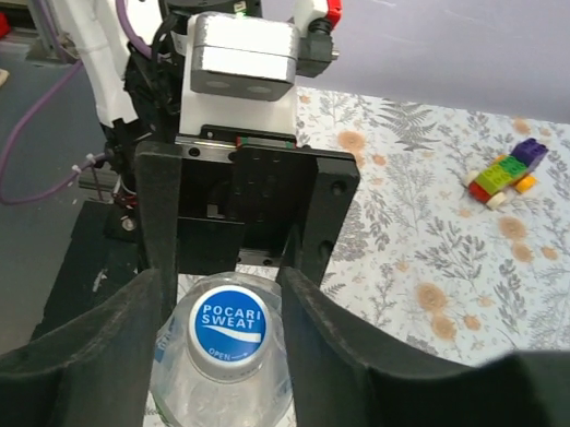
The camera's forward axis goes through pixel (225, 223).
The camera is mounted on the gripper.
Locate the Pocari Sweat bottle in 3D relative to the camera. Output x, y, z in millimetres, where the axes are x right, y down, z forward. (-1, 55, 148)
